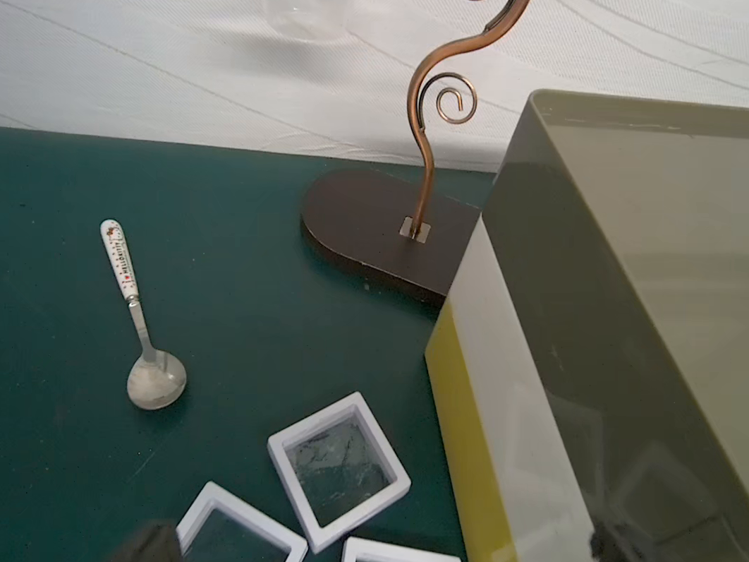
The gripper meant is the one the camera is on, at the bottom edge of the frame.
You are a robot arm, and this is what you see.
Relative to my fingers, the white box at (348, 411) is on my left.
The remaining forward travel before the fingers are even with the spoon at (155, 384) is 190 mm.
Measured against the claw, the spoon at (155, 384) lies left.
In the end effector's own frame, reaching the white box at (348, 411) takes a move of 26 mm left, 130 mm down and 192 mm forward.
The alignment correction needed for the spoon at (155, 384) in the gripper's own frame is 153 mm left and 108 mm down.
